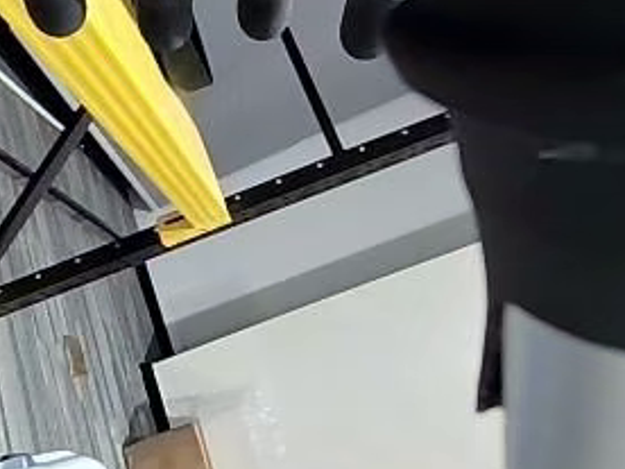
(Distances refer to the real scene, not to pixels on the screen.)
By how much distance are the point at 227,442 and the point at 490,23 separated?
1627 mm

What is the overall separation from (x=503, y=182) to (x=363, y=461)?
1.740 m

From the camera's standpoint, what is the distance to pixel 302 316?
1.871m

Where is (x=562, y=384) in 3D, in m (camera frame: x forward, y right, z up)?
(0.071, 0.023, -0.014)

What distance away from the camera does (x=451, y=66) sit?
2.50 inches

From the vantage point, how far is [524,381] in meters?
0.075

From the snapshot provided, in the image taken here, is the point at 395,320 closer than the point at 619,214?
No

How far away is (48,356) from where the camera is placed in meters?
1.319

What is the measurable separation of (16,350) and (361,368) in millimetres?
885

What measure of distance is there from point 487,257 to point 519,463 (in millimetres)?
23

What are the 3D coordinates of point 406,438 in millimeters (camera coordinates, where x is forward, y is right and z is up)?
(1735, 211, -476)

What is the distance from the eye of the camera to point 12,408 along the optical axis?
3.665 feet

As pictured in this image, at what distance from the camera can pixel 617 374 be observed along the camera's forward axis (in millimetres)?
68

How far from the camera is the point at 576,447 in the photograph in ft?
0.240

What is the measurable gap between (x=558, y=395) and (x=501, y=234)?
0.053 feet

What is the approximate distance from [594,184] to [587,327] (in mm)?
14

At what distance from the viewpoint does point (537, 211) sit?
65 millimetres

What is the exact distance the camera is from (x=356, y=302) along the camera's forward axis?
1.870 m

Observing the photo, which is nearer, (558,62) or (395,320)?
(558,62)

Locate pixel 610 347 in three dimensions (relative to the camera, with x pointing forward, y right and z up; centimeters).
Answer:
(6.7, 2.5, -1.0)
